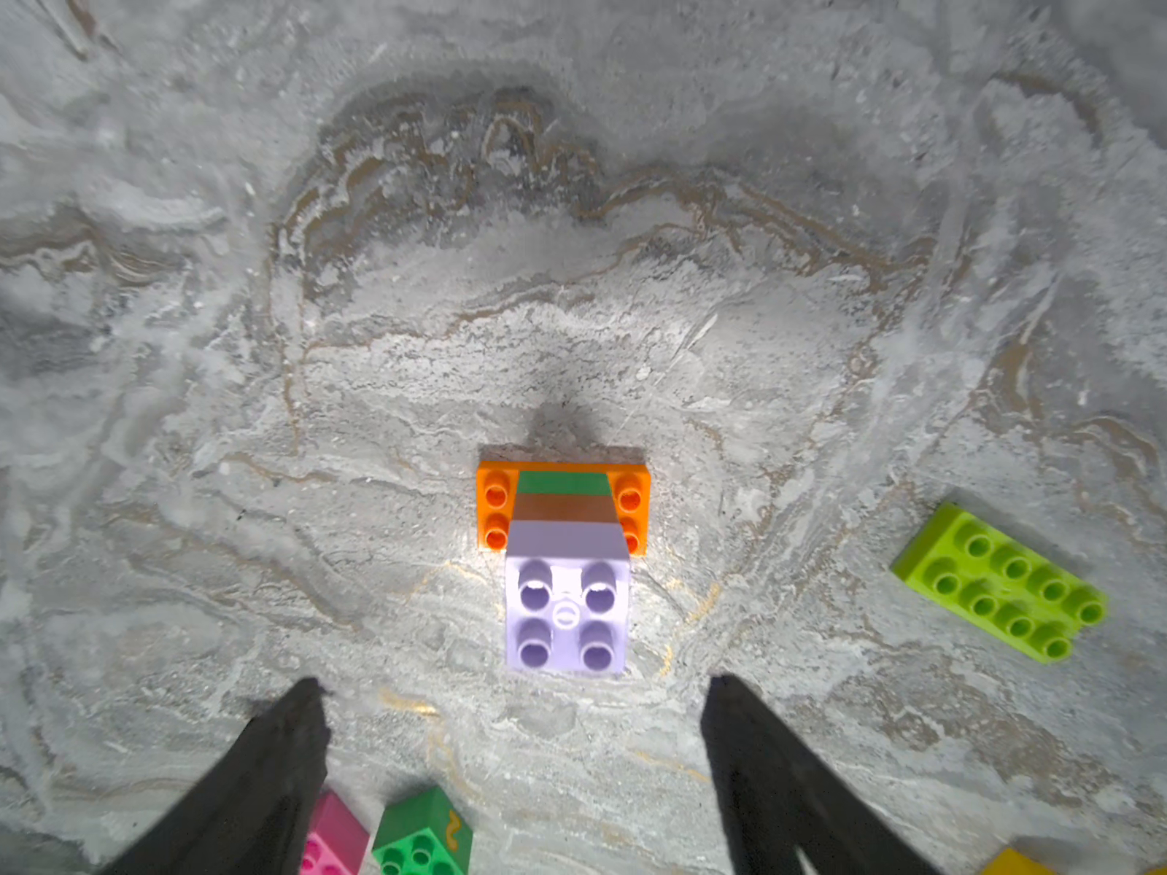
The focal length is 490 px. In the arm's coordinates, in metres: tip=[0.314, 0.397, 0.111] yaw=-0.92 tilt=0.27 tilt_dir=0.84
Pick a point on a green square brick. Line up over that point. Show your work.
Green square brick: pixel (562, 483)
Going straight down, the gripper lands at: (530, 622)
Error right in the image ~ 0.008 m
Error up in the image ~ 0.018 m
Image right, in the arm's axes = (cos(yaw), sin(yaw)) = (cos(-0.92), sin(-0.92)) = (0.606, -0.796)
Image up, in the arm's axes = (-sin(yaw), cos(yaw)) = (0.796, 0.606)
Move = error right * image right + error up * image up = 0.008 * (0.606, -0.796) + 0.018 * (0.796, 0.606) = (0.019, 0.005) m
Goal = tip + move = (0.314, 0.397) + (0.019, 0.005) = (0.333, 0.402) m
Distance to move = sqrt(0.019**2 + 0.005**2) = 0.01965 m
Lined up already (within 0.02 m)? 0.01965 < 0.02, so yes
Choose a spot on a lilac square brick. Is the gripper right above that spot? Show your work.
Lilac square brick: pixel (566, 607)
Going straight down, the gripper lands at: (530, 622)
Error right in the image ~ 0.009 m
Error up in the image ~ 0.003 m
Image right, in the arm's axes = (cos(yaw), sin(yaw)) = (cos(-0.92), sin(-0.92)) = (0.606, -0.796)
Image up, in the arm's axes = (-sin(yaw), cos(yaw)) = (0.796, 0.606)
Move = error right * image right + error up * image up = 0.009 * (0.606, -0.796) + 0.003 * (0.796, 0.606) = (0.008, -0.005) m
Goal = tip + move = (0.314, 0.397) + (0.008, -0.005) = (0.322, 0.392) m
Distance to move = sqrt(0.008**2 + (-0.005)**2) = 0.009 m
Lined up (within 0.02 m)? 0.009 < 0.02, so yes
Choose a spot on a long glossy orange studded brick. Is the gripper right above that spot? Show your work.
Long glossy orange studded brick: pixel (494, 499)
Going straight down, the gripper lands at: (530, 622)
Error right in the image ~ -0.016 m
Error up in the image ~ 0.009 m
Image right, in the arm's axes = (cos(yaw), sin(yaw)) = (cos(-0.92), sin(-0.92)) = (0.606, -0.796)
Image up, in the arm's axes = (-sin(yaw), cos(yaw)) = (0.796, 0.606)
Move = error right * image right + error up * image up = -0.016 * (0.606, -0.796) + 0.009 * (0.796, 0.606) = (-0.003, 0.018) m
Goal = tip + move = (0.314, 0.397) + (-0.003, 0.018) = (0.311, 0.415) m
Distance to move = sqrt((-0.003)**2 + 0.018**2) = 0.018 m
Lined up (within 0.02 m)? 0.018 < 0.02, so yes
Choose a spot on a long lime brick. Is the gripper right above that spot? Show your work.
Long lime brick: pixel (999, 585)
Going straight down, the gripper lands at: (530, 622)
Error right in the image ~ 0.169 m
Error up in the image ~ -0.018 m (measured parallel to the ground, though from here the point appears above the landing spot)
Image right, in the arm's axes = (cos(yaw), sin(yaw)) = (cos(-0.92), sin(-0.92)) = (0.606, -0.796)
Image up, in the arm's axes = (-sin(yaw), cos(yaw)) = (0.796, 0.606)
Move = error right * image right + error up * image up = 0.169 * (0.606, -0.796) + (-0.018) * (0.796, 0.606) = (0.088, -0.145) m
Goal = tip + move = (0.314, 0.397) + (0.088, -0.145) = (0.402, 0.252) m
Distance to move = sqrt(0.088**2 + (-0.145)**2) = 0.170 m
Lined up (within 0.02 m)? 0.170 >= 0.02, so no
